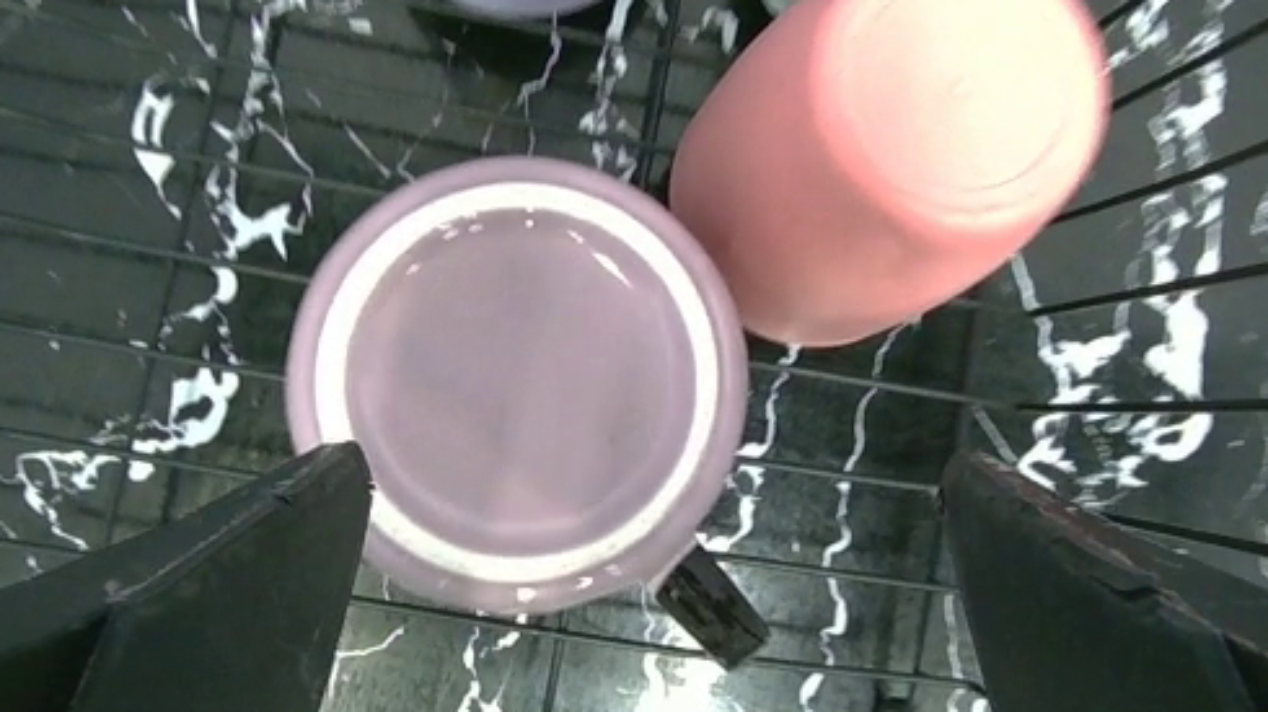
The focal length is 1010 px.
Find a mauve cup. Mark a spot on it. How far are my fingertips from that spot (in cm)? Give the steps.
Where the fingertips would meet: at (655, 477), depth ~ 14.9 cm
Mauve cup: at (524, 343), depth ~ 17.7 cm
Ahead = object depth - fingertip depth = 17.7 - 14.9 = 2.8 cm
Right of the fingertips ~ -2.4 cm
Down from the fingertips ~ -2.0 cm
Distance = sqrt(ahead**2 + right**2 + down**2) = sqrt(2.8**2 + (-2.4)**2 + (-2.0)**2) = 4.2 cm
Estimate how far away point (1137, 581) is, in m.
0.096
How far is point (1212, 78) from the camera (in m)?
0.316
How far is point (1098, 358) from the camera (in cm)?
30.7
